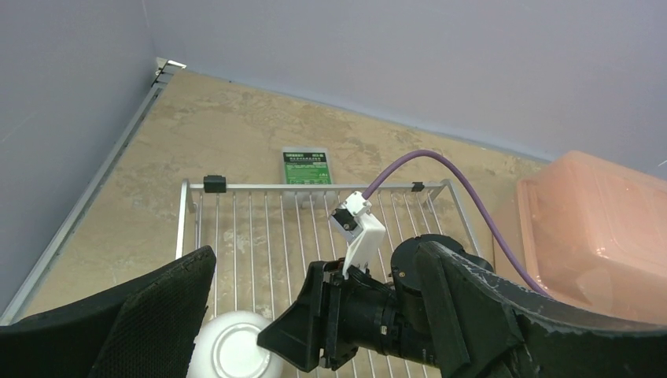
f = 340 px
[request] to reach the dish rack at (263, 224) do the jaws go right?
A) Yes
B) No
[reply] B
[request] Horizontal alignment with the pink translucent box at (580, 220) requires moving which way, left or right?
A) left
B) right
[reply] B
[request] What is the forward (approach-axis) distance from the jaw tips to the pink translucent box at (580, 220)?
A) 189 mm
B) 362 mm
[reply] A
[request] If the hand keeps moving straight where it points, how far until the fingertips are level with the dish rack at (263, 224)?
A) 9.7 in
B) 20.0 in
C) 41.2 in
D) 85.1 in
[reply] A
